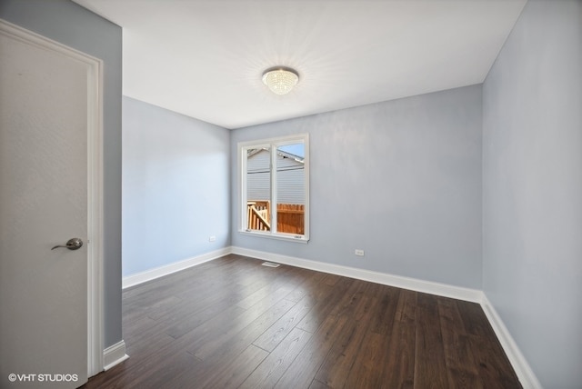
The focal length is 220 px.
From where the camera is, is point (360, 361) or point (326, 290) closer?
point (360, 361)

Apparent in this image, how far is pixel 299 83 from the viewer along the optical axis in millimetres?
2529

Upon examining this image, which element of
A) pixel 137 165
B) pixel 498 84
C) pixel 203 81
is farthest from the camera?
pixel 137 165

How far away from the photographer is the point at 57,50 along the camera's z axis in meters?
1.37

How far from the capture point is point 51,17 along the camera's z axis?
135cm

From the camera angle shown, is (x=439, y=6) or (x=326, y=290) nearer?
(x=439, y=6)

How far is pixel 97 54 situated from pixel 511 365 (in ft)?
12.3

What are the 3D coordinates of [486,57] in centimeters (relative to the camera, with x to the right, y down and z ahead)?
(182, -128, 203)

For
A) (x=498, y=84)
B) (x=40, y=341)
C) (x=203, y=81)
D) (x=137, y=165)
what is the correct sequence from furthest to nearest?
(x=137, y=165)
(x=203, y=81)
(x=498, y=84)
(x=40, y=341)

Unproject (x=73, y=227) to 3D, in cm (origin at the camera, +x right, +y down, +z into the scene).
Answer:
(-143, 22, 142)

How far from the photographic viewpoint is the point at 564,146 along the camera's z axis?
3.54 ft

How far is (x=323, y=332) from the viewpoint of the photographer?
199cm

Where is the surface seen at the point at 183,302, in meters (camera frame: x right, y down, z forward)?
(-1.25, 1.25, 2.52)

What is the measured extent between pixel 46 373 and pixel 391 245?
336 centimetres

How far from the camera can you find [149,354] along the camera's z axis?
5.59 feet

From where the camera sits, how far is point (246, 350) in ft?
5.74

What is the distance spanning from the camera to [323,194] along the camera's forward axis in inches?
140

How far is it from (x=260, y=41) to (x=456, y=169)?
260cm

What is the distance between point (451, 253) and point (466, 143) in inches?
52.7

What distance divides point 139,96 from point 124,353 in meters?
2.95

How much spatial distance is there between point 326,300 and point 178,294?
5.98ft

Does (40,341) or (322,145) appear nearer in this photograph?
(40,341)

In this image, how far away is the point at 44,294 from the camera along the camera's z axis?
1303 millimetres
